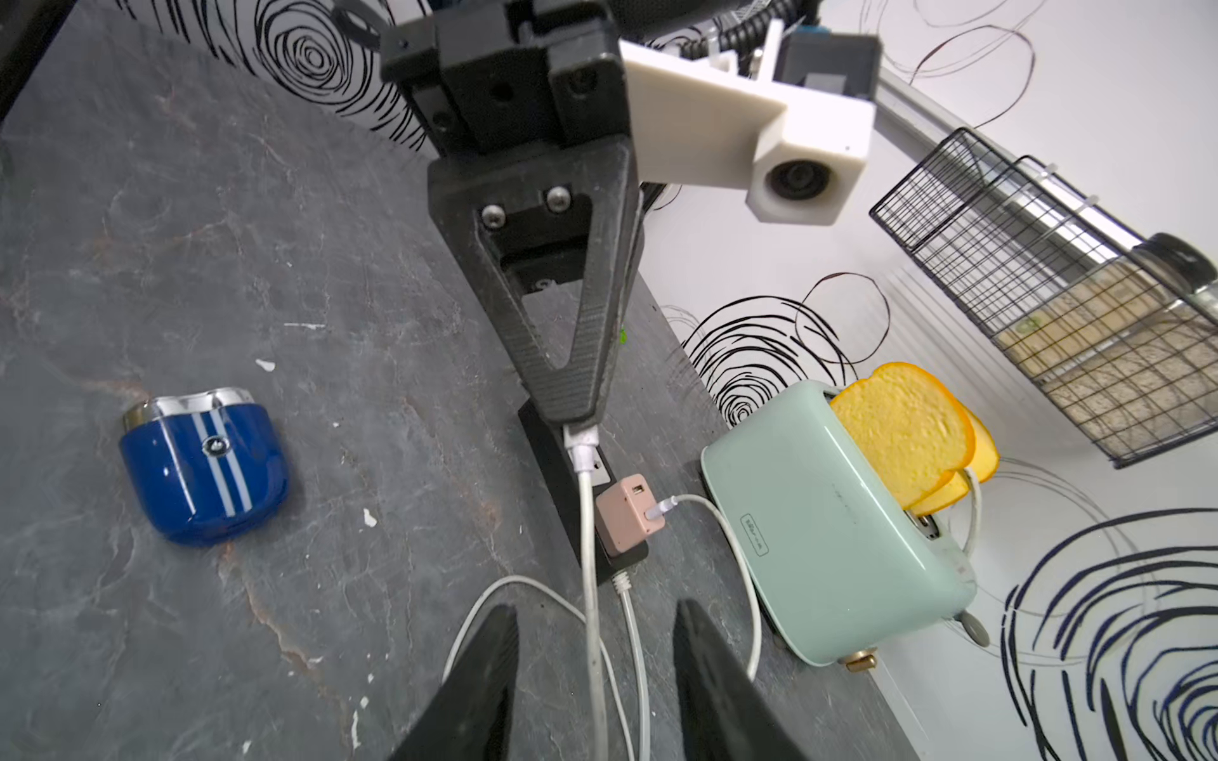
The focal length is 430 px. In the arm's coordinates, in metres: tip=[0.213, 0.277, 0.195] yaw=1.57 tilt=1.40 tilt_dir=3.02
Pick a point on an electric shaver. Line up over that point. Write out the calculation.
Electric shaver: pixel (205, 461)
Spot straight below the gripper: below the image
Gap right in the image ≈ -0.121 m
Gap up in the image ≈ 0.089 m
Image right, in the arm's axes = (cos(yaw), sin(yaw)) = (cos(1.57), sin(1.57)) = (0.001, 1.000)
Image up, in the arm's axes = (-sin(yaw), cos(yaw)) = (-1.000, 0.001)
Move = gap right · image right + gap up · image up = -0.121 · (0.001, 1.000) + 0.089 · (-1.000, 0.001) = (-0.089, -0.121) m
Target = tip + move = (0.213, 0.277) + (-0.089, -0.121) = (0.124, 0.156) m
Distance to move = √((-0.089)² + (-0.121)²) = 0.150 m
Lined up before moving (within 0.02 m)? 0.150 ≥ 0.02, so no
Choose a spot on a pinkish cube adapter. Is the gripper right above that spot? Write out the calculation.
Pinkish cube adapter: pixel (623, 518)
Spot straight below the gripper: below the image
Gap right in the image ≈ 0.107 m
Gap up in the image ≈ 0.137 m
Image right, in the arm's axes = (cos(yaw), sin(yaw)) = (cos(1.57), sin(1.57)) = (0.001, 1.000)
Image up, in the arm's axes = (-sin(yaw), cos(yaw)) = (-1.000, 0.001)
Move = gap right · image right + gap up · image up = 0.107 · (0.001, 1.000) + 0.137 · (-1.000, 0.001) = (-0.137, 0.107) m
Target = tip + move = (0.213, 0.277) + (-0.137, 0.107) = (0.076, 0.384) m
Distance to move = √((-0.137)² + 0.107²) = 0.174 m
Lined up (within 0.02 m)? 0.174 ≥ 0.02, so no
